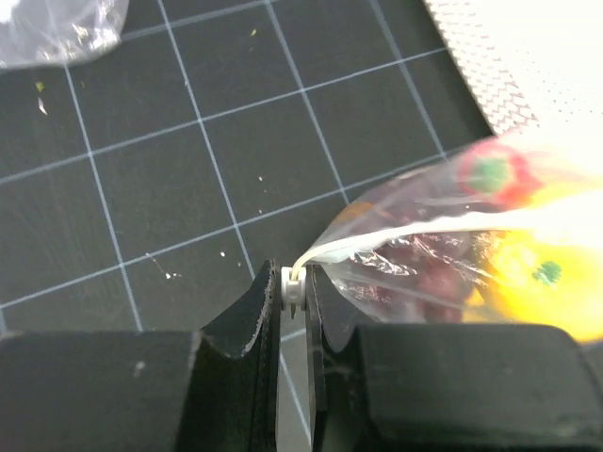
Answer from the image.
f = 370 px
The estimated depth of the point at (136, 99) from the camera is 34.7 centimeters.
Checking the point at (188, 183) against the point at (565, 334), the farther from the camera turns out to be the point at (188, 183).
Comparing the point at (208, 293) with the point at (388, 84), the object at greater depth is the point at (388, 84).
